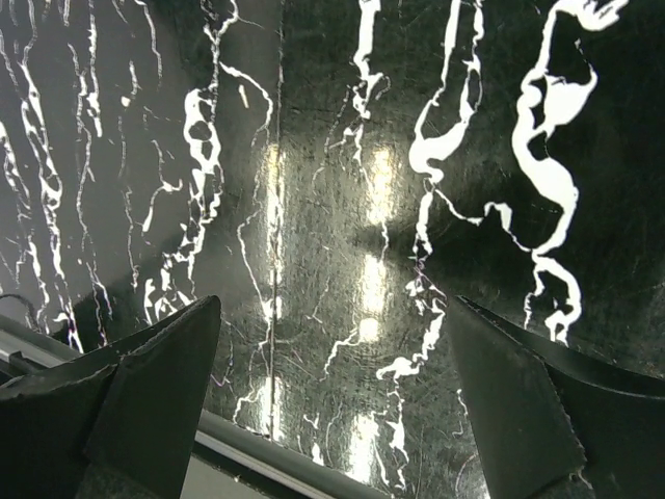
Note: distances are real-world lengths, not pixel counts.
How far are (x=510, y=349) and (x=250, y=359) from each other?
0.175 metres

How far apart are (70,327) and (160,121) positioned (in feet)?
0.680

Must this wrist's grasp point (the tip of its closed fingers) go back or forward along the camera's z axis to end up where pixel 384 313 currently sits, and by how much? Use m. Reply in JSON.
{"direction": "forward", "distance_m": 0.042}

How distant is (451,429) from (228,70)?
8.09 inches

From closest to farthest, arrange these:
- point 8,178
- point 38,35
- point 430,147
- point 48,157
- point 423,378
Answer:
point 430,147
point 423,378
point 38,35
point 48,157
point 8,178

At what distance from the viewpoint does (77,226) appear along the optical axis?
0.965 feet

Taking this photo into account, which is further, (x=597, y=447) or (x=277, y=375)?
(x=277, y=375)

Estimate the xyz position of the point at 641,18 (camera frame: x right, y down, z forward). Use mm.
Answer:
(95, -74, 126)

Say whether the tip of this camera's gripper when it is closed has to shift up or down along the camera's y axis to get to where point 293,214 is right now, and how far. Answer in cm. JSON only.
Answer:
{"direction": "up", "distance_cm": 3.9}

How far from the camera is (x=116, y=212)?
269 millimetres

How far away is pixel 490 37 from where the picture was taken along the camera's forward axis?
14.6 centimetres

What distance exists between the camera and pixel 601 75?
5.28 inches

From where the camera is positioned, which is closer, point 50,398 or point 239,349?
point 50,398

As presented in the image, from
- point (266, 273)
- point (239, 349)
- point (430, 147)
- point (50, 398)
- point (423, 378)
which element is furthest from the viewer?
point (239, 349)

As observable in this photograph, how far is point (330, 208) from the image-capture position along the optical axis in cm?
19.3

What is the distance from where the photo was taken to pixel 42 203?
1.016 feet

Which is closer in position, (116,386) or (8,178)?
(116,386)

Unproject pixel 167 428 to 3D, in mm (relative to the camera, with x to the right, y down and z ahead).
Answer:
(-43, 45, 104)

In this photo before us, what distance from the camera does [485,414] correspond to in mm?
113

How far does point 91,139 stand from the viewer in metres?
0.265

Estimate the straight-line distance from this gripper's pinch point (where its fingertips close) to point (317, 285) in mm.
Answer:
58

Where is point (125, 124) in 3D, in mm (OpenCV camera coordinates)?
(-129, -79, 246)

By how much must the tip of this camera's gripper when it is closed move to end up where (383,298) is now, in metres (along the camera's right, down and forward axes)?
(0.024, 0.002, 0.041)

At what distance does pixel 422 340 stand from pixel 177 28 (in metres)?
0.202

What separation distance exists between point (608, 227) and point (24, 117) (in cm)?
36.9

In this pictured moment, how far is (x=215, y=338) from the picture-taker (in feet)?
0.481

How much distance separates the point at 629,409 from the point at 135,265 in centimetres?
27.9
